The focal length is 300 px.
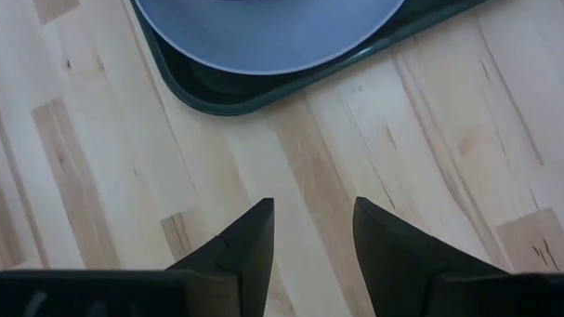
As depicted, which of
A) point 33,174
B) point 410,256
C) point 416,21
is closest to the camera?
point 410,256

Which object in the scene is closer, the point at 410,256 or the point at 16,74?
the point at 410,256

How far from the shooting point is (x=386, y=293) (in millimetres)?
79

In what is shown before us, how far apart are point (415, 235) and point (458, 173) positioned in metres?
0.20

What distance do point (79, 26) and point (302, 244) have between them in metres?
0.30

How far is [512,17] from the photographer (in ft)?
0.76

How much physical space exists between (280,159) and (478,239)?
17.1 cm

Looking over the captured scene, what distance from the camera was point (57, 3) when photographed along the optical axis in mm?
299

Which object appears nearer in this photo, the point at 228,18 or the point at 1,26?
the point at 228,18

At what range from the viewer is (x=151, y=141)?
0.28 meters

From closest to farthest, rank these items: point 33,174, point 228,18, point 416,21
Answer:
point 416,21, point 228,18, point 33,174

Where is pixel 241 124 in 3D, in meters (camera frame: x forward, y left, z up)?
(0.266, 0.036, 0.030)

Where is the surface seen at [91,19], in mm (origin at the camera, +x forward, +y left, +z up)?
(292, 186, 136)

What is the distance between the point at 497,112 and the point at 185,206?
272 mm

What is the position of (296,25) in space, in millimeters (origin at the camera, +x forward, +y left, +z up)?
(256, -13, 114)

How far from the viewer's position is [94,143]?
28.8 centimetres

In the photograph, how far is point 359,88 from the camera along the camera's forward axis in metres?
0.25

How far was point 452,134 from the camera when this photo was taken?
238 millimetres

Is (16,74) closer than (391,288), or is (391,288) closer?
(391,288)

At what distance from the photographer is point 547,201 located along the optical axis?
0.744 ft

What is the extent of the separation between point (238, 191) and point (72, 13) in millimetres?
244

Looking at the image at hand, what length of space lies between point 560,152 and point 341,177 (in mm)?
167

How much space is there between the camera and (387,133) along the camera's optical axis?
0.807ft
